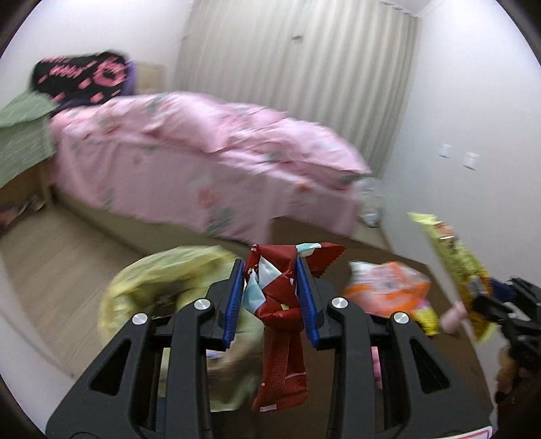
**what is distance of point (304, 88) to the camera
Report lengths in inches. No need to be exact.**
Around 76 inches.

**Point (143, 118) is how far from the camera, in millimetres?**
Around 561 millimetres.

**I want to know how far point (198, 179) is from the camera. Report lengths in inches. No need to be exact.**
Around 24 inches.

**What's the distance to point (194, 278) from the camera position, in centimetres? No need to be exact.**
Around 30 centimetres.

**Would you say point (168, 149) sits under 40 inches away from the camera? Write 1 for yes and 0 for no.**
1

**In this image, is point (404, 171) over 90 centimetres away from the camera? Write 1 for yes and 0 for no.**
1

